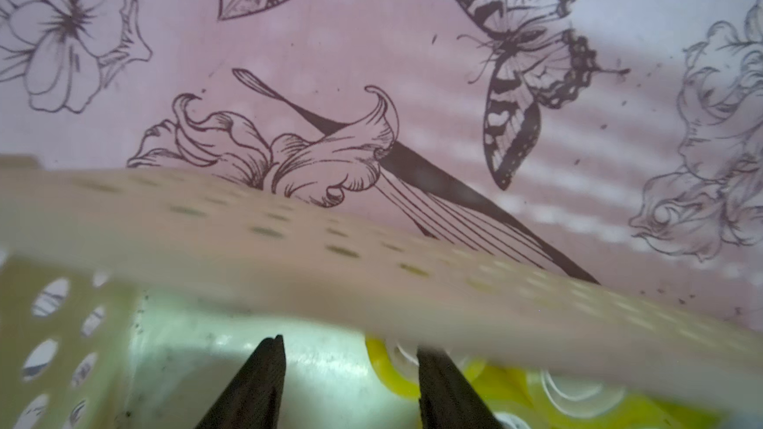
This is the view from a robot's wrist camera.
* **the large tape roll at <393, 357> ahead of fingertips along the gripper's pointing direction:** 0.007 metres.
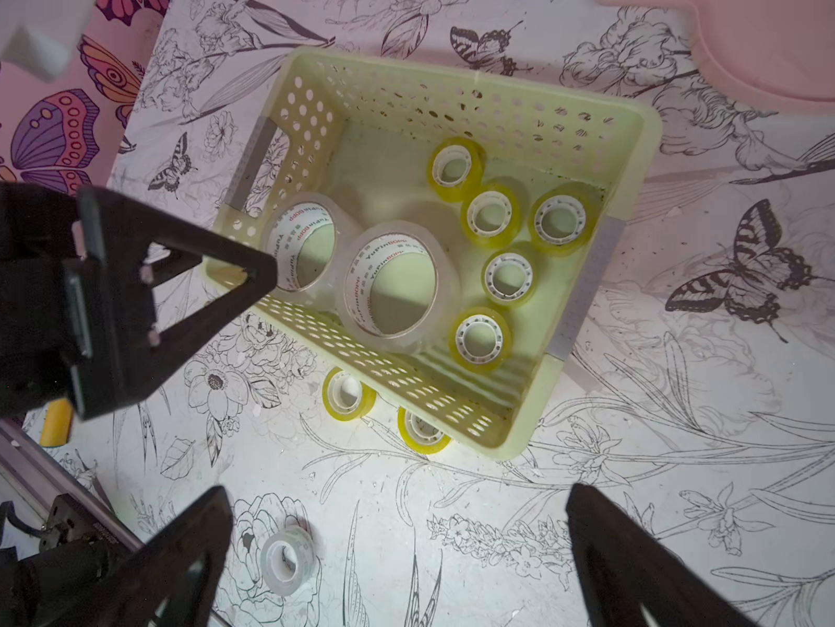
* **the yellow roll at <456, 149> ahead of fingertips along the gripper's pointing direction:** 0.278 metres.
